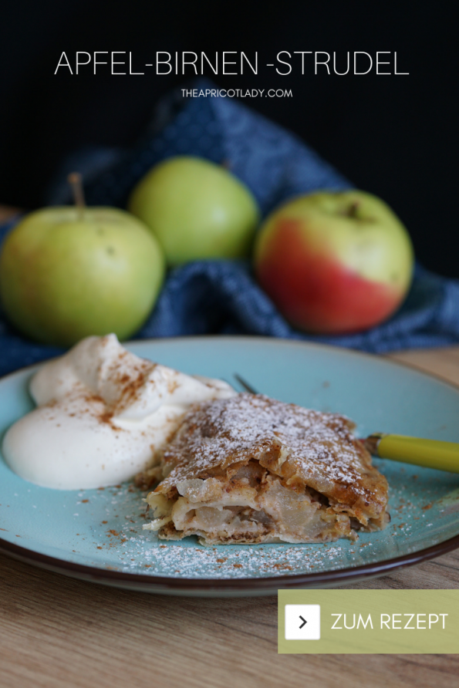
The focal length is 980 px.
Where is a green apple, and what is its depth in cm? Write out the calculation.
Location: (335, 261)
Endpoints: (254, 254), (412, 269)
Size in pixels = √((412 - 254)² + (269 - 254)²) = 159 px
Physical size ≈ 8.3 cm
Depth = focal length · physical size / size in pixels = 980 · 8.3 / 159 = 51.2 cm
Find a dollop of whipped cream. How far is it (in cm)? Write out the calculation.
Location: (100, 416)
Endpoints: (5, 457), (221, 381)
Size in pixels = √((221 - 5)² + (457 - 381)²) = 229 px
Physical size ≈ 8.6 cm
Depth = focal length · physical size / size in pixels = 980 · 8.6 / 229 = 36.8 cm
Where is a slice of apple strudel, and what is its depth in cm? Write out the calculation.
Location: (266, 477)
Endpoints: (160, 470), (386, 483)
Size in pixels = √((386 - 160)² + (483 - 470)²) = 226 px
Physical size ≈ 7.5 cm
Depth = focal length · physical size / size in pixels = 980 · 7.5 / 226 = 32.5 cm
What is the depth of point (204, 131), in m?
0.61
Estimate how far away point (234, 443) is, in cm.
33.1
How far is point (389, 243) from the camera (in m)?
0.52
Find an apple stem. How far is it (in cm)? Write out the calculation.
Location: (77, 190)
Endpoints: (73, 172), (82, 214)
Size in pixels = √((82 - 73)² + (214 - 172)²) = 43 px
Physical size ≈ 2.2 cm
Depth = focal length · physical size / size in pixels = 980 · 2.2 / 43 = 50.1 cm
